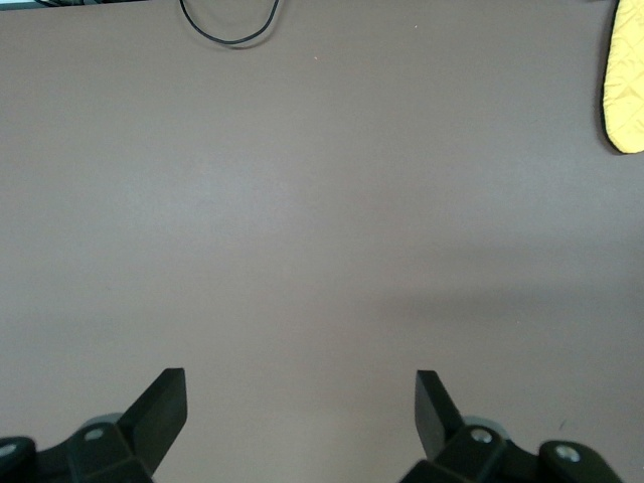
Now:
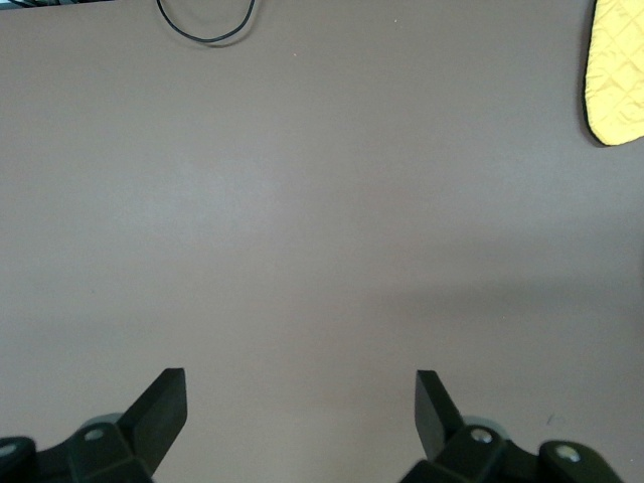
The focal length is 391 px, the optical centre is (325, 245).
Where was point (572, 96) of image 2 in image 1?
[589, 103]
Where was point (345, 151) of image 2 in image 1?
[364, 154]
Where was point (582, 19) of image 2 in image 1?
[601, 28]
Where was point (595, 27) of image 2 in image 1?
[614, 36]
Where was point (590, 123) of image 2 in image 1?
[607, 131]
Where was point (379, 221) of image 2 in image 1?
[396, 224]
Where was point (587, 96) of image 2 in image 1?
[605, 104]
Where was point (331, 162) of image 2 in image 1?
[349, 165]
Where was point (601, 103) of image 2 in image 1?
[619, 111]
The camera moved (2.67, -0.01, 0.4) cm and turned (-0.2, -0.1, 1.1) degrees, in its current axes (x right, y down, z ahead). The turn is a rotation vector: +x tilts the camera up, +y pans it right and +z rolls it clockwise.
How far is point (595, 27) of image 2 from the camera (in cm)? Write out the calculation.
Match in image 1: (614, 36)
Lens distortion: small
With the camera's turn undone = (614, 36) rotated by (0.2, 0.1, -1.1) degrees = (612, 28)
Shift in x = 612 - 595 = 17 px
Pixels from centre = 612 - 325 = 287 px
Depth = (focal length * move right - pixels from centre * move ahead) / shift = (391 * 2.67 - 287 * 0.4) / 17 = (1043.97 - 114.8) / 17 = 929.17 / 17 = 54.7 cm
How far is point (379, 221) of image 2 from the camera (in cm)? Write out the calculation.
Match in image 1: (396, 224)
Lens distortion: small
With the camera's turn undone = (396, 224) rotated by (0.2, 0.1, -1.1) degrees = (396, 221)
Shift in x = 396 - 379 = 17 px
Pixels from centre = 396 - 325 = 71 px
Depth = (focal length * move right - pixels from centre * move ahead) / shift = (391 * 2.67 - 71 * 0.4) / 17 = (1043.97 - 28.4) / 17 = 1015.57 / 17 = 59.7 cm
